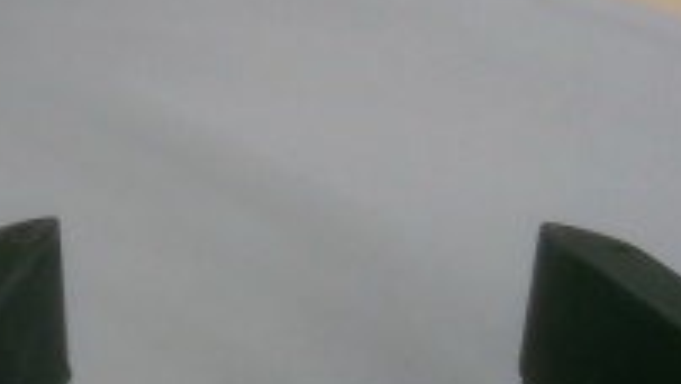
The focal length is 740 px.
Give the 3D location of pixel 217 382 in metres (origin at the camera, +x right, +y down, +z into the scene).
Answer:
(-0.035, 0.054, 0.205)

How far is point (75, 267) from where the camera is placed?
0.744 ft

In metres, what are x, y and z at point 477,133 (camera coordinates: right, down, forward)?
(0.052, -0.023, 0.303)

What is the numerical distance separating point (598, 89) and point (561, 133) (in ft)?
0.128

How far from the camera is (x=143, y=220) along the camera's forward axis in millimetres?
246

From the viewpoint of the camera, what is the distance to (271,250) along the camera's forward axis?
9.58 inches

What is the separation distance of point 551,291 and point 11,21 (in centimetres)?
30.1

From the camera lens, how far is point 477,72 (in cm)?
33.3

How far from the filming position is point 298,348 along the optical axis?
0.712 feet

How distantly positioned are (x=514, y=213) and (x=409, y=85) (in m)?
0.079

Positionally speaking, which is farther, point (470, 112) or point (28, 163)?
point (470, 112)

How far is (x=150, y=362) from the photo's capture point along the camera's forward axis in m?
0.206

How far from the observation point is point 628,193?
28.6 cm

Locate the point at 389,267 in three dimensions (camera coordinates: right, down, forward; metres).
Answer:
(0.015, 0.025, 0.245)

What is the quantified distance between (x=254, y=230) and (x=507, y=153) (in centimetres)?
10.7

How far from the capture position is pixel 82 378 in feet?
0.652

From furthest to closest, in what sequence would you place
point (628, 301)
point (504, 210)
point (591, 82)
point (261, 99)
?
point (591, 82)
point (261, 99)
point (504, 210)
point (628, 301)

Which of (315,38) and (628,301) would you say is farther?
(315,38)

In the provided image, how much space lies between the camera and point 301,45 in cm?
33.5

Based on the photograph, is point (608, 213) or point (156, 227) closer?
point (156, 227)

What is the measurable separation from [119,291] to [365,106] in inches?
5.24

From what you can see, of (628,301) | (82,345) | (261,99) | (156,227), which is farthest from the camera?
(261,99)

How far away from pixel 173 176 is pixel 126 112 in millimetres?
43
